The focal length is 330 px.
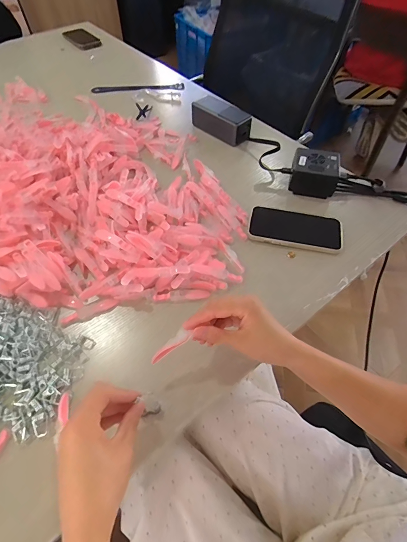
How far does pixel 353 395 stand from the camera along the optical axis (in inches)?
14.45

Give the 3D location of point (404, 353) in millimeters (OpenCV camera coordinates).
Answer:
(762, 313, 1236)

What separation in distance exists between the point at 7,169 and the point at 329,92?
146.2 centimetres

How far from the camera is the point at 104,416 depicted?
1.070 feet

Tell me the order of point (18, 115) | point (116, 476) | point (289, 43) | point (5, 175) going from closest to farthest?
point (116, 476), point (5, 175), point (18, 115), point (289, 43)

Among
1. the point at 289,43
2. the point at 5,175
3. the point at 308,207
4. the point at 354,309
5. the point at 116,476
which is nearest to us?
the point at 116,476

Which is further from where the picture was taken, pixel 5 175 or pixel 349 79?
pixel 349 79

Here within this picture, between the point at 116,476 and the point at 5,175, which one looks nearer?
the point at 116,476

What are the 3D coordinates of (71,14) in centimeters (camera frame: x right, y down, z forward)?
(-81.4, -158.0, 201.0)

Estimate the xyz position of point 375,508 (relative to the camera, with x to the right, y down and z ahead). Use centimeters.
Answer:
(21.9, 30.3, 41.7)

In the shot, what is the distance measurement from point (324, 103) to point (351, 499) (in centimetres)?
160.7

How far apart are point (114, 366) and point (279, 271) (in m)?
0.271

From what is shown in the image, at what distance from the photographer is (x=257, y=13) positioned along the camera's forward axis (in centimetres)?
160.0

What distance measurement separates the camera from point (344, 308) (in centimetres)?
129.3

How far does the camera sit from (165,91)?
30.84 inches

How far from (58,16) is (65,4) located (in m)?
0.081

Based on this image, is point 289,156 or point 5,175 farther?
point 289,156

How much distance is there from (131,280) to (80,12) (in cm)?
235.7

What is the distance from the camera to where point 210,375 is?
0.391 metres

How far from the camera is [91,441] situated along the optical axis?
0.886 feet

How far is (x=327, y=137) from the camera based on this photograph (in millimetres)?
1786

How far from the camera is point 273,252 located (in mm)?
499

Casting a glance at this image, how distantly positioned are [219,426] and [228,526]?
10.7 cm
